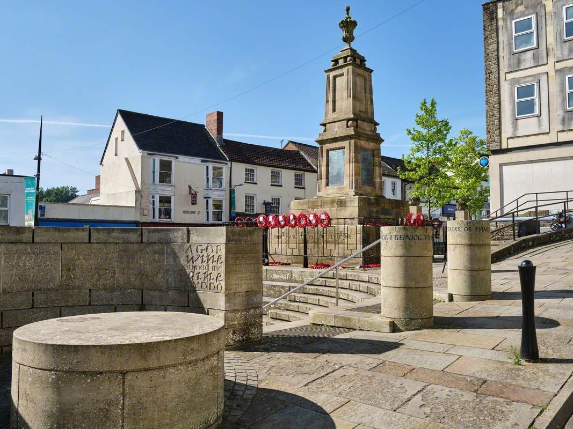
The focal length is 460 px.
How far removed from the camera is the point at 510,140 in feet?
83.6

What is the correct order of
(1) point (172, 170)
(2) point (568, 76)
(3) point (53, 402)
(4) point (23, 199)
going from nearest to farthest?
(3) point (53, 402) < (2) point (568, 76) < (4) point (23, 199) < (1) point (172, 170)

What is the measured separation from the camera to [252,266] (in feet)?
21.4

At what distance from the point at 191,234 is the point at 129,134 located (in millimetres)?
31574

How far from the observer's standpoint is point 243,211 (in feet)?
129

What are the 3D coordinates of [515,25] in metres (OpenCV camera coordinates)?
(12.73, -10.51, 25.41)

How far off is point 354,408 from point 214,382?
1.25 meters

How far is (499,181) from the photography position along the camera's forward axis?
25871mm

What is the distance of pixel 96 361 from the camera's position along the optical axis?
3.19m

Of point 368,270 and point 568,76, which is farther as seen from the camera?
point 568,76

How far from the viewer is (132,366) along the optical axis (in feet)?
10.6

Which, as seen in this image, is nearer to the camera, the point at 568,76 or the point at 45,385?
the point at 45,385

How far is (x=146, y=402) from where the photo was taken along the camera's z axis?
10.6 ft

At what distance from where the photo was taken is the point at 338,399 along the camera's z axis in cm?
417

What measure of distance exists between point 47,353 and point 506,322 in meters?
6.37

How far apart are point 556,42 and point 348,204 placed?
1738 centimetres

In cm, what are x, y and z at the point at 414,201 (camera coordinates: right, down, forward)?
(465, -46, 1669)

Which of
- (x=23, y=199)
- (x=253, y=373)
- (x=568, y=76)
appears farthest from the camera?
(x=23, y=199)

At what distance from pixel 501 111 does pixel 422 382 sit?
25.0 meters

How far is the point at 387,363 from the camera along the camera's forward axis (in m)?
5.16

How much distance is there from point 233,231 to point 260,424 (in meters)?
2.98

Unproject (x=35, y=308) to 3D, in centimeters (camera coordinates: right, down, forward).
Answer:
(-341, 127, 632)

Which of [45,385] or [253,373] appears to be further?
[253,373]
